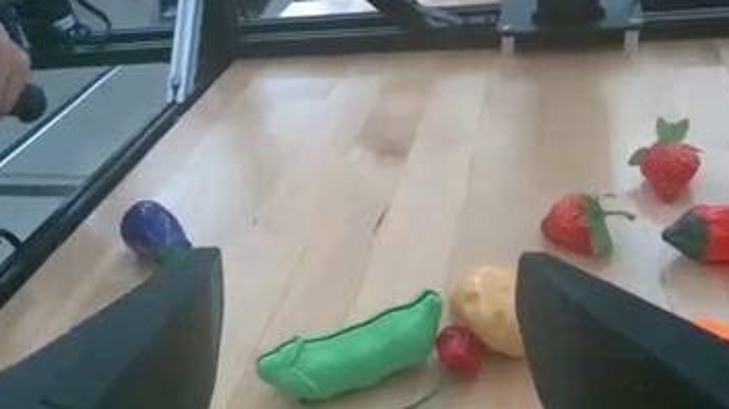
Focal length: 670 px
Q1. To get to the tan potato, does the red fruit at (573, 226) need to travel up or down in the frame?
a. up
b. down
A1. b

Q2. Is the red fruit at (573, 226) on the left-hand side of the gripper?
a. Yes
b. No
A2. b

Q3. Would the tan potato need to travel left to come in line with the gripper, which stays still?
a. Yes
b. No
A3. a

